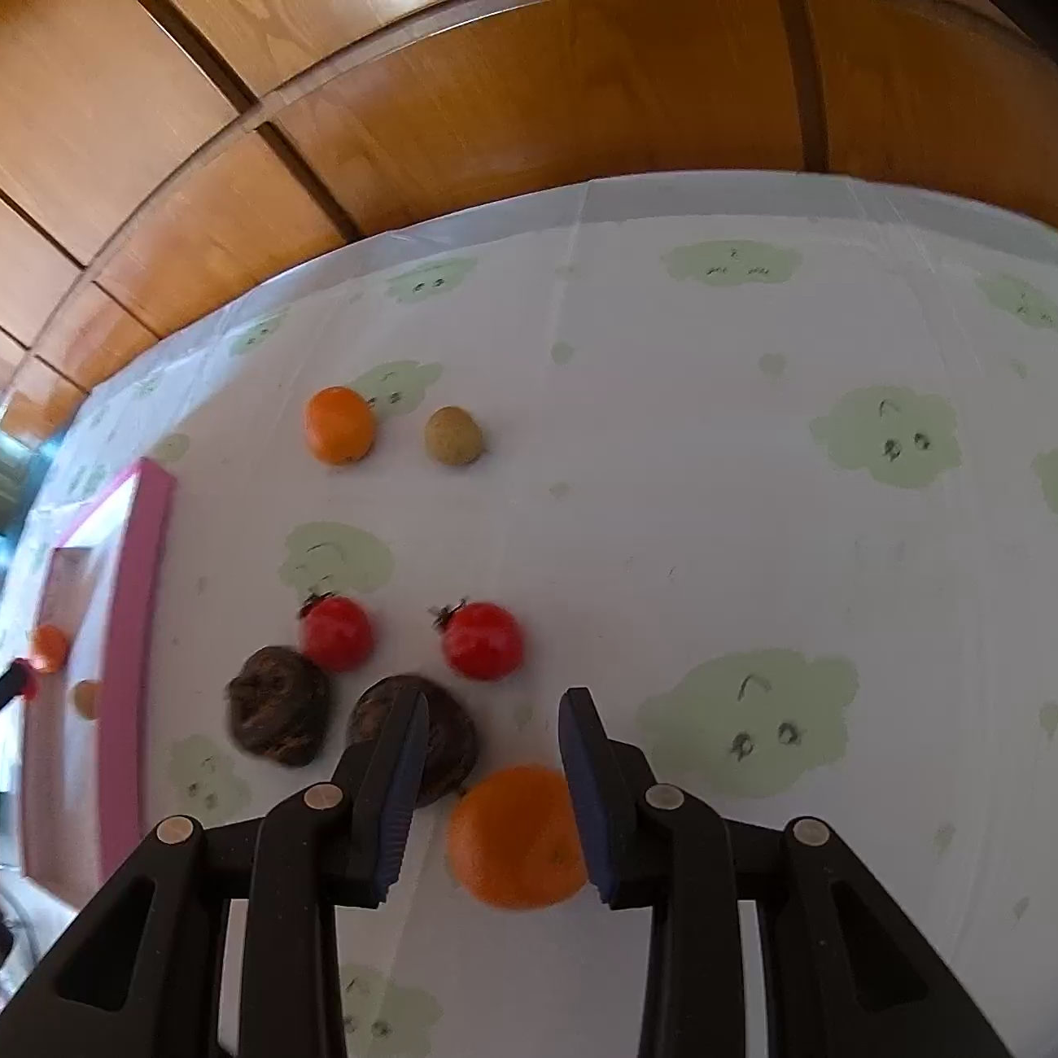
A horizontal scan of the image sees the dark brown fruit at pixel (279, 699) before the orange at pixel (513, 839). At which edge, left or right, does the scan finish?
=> right
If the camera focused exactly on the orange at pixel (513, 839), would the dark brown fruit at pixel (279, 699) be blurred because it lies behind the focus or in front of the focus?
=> behind the focus
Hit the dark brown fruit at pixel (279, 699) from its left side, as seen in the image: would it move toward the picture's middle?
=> yes
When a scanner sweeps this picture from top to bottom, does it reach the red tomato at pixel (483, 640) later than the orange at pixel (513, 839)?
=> no
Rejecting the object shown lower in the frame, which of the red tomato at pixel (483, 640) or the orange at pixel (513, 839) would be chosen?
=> the red tomato
